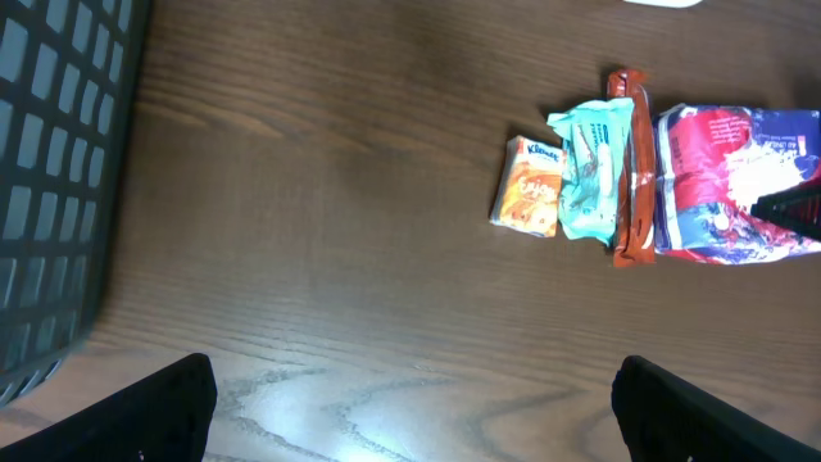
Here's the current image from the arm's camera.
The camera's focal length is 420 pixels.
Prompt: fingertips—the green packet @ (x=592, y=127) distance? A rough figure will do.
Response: 305 millimetres

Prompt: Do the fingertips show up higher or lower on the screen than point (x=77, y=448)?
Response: higher

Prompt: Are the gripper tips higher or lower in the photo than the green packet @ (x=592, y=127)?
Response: lower

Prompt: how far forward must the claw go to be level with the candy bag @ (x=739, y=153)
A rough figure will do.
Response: 254 millimetres

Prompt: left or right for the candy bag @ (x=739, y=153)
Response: right

